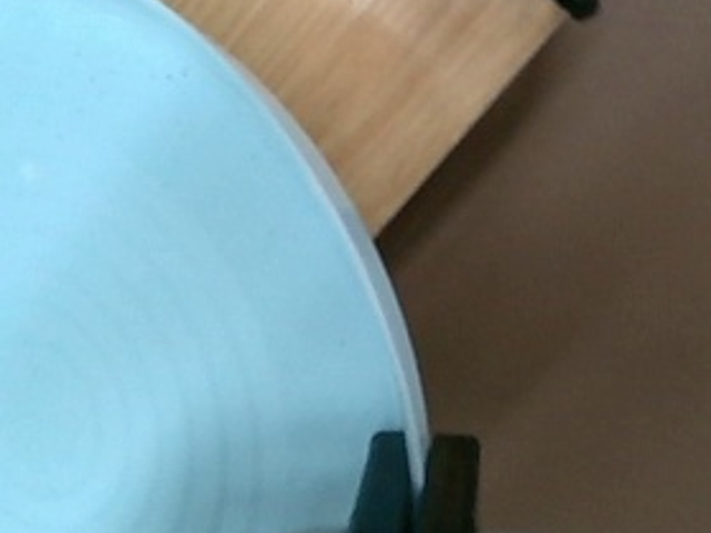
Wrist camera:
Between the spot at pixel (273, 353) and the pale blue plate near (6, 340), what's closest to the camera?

The spot at pixel (273, 353)

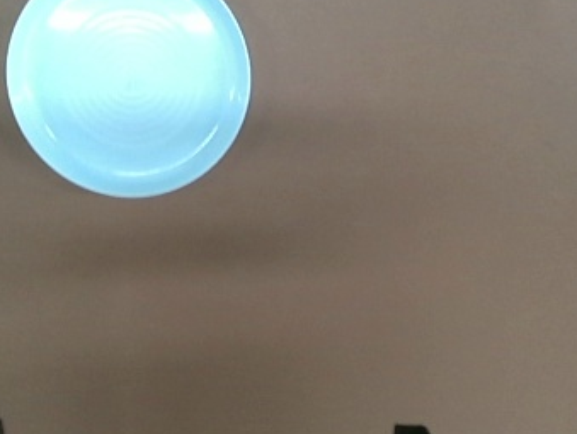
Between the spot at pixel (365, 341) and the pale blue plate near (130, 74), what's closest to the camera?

The pale blue plate near (130, 74)

